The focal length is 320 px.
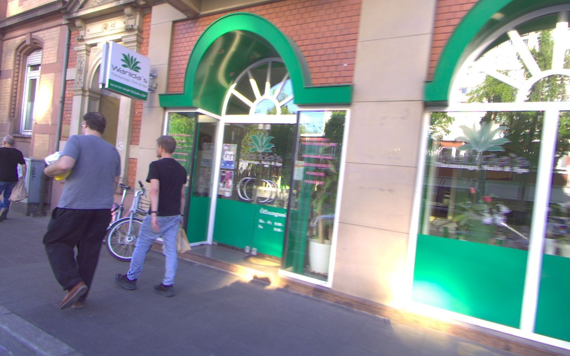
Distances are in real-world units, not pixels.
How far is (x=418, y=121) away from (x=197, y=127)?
3504 mm

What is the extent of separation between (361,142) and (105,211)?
2.87m

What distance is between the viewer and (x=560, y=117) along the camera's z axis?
3.12m

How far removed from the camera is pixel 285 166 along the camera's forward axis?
10726mm

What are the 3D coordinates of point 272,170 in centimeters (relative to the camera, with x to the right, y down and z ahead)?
(-37, -21, 997)

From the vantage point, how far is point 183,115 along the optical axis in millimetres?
6010

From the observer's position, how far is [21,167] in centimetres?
699

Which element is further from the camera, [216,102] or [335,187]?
[216,102]

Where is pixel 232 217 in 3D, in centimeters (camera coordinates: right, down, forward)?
(-91, 67, 559)

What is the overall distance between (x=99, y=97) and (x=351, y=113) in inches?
240

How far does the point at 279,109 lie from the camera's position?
530 cm

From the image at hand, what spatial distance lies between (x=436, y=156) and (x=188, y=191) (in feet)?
9.66

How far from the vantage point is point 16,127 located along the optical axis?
9016 mm

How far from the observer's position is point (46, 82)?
8025 mm

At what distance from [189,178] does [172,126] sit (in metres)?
2.27

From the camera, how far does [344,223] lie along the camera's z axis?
3.91 metres

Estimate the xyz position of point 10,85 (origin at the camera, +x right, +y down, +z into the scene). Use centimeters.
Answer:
(-752, -242, 904)

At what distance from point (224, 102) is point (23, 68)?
7147mm

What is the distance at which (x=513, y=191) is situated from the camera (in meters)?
9.20

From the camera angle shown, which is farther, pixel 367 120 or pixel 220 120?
pixel 220 120

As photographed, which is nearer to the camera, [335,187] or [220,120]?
[335,187]

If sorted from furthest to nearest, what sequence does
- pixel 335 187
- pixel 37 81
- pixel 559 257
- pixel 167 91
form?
pixel 37 81 > pixel 167 91 > pixel 335 187 > pixel 559 257

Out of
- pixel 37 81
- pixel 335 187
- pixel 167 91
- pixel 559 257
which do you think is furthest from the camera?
pixel 37 81
